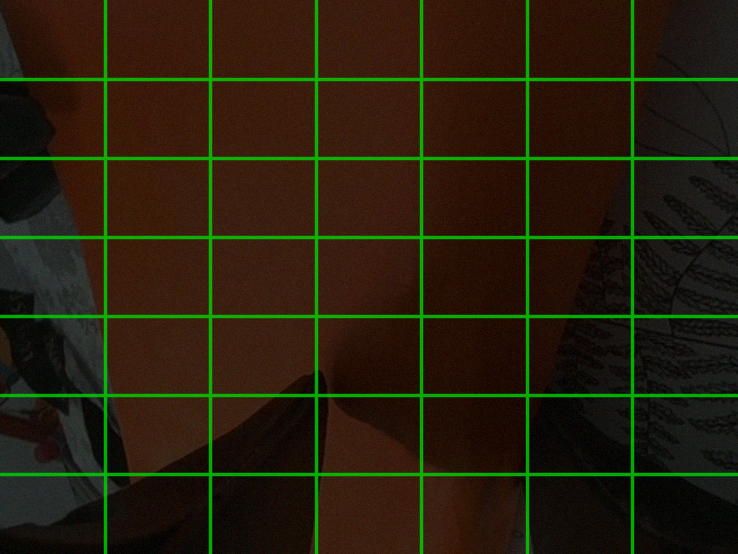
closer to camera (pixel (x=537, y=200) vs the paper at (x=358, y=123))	Pixel (x=537, y=200)
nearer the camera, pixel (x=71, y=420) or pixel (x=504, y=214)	Pixel (x=504, y=214)
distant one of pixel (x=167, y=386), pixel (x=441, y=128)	Pixel (x=167, y=386)
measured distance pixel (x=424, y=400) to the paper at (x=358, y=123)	5.6 centimeters
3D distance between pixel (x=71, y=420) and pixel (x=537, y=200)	63.2 centimeters
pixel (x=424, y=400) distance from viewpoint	13.5 centimeters
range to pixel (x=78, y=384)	55.9 centimeters
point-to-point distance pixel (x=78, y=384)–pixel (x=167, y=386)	35.0 centimeters
